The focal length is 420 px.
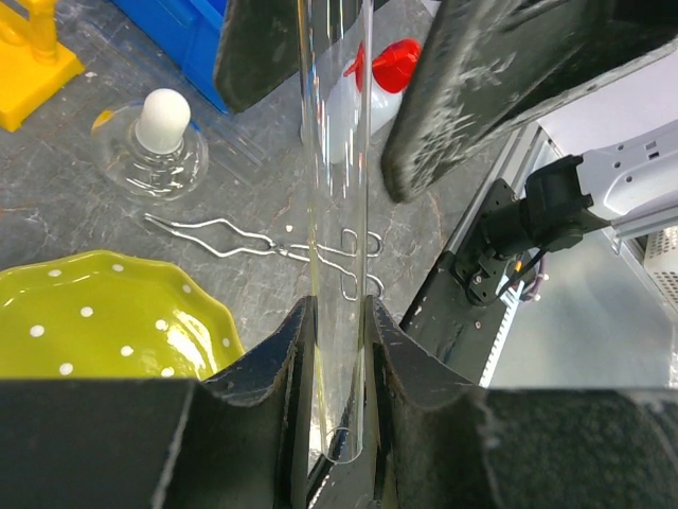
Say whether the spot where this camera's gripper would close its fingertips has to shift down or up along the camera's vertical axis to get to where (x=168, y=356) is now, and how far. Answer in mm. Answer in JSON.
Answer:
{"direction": "down", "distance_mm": 54}

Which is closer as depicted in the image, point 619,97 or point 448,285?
point 448,285

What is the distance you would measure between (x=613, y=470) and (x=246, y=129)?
0.408 m

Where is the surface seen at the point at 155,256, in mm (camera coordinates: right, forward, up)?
(-147, 319, 0)

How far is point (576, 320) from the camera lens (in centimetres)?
61.5

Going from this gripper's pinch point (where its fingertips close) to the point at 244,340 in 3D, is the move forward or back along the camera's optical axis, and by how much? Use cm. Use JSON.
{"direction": "forward", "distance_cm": 18.9}

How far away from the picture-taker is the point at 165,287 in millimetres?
305

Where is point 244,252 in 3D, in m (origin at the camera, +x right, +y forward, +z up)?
(-0.088, 0.360, 0.003)

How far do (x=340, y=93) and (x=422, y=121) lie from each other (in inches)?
1.57

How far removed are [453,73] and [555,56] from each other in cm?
3.9

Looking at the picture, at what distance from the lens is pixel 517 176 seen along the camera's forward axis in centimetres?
64.1

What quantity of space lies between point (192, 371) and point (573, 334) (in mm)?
536

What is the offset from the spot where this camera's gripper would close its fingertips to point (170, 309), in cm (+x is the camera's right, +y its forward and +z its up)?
(-12.8, 15.6, -2.1)

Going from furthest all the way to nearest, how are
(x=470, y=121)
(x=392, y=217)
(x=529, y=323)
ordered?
1. (x=529, y=323)
2. (x=392, y=217)
3. (x=470, y=121)

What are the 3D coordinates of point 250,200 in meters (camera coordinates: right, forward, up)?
(-0.086, 0.378, 0.050)

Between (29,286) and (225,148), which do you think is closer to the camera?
(29,286)

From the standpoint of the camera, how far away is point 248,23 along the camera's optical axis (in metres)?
0.114

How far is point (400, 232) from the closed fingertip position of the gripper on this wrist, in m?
0.331

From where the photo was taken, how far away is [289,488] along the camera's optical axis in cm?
7.2

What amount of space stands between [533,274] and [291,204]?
37.0 centimetres

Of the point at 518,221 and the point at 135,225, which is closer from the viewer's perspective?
the point at 135,225

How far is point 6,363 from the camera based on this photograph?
0.808 feet

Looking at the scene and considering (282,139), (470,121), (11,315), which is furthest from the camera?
(282,139)

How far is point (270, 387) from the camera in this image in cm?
7.0

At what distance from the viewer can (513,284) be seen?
553mm

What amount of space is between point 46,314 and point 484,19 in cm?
29.9

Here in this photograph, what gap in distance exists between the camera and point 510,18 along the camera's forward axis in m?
0.076
